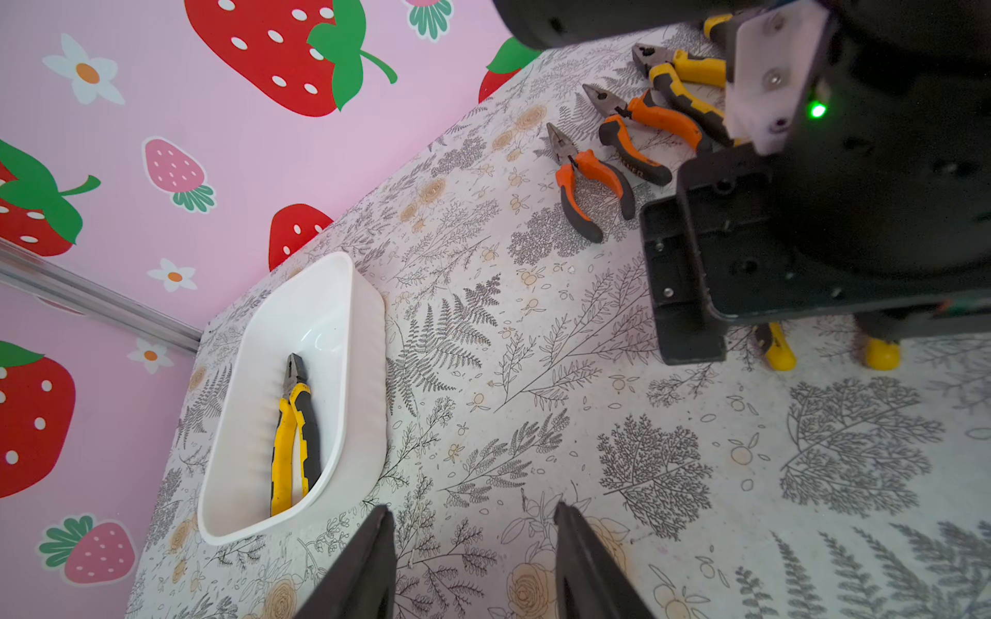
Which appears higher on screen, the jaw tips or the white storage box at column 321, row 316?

The white storage box at column 321, row 316 is higher in the image.

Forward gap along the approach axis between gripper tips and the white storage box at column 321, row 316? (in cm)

31.0 centimeters.

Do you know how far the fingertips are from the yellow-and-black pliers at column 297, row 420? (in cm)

roughly 30.4 centimeters

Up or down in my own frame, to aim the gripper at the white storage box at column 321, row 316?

It's down in the gripper's frame.

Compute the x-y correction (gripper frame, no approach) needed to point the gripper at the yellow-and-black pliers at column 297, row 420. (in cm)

Shift 18.1 centimeters left and 14.4 centimeters down.

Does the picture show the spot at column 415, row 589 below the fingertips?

Yes.

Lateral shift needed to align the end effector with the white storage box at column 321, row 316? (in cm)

Around 19.3 centimeters left.

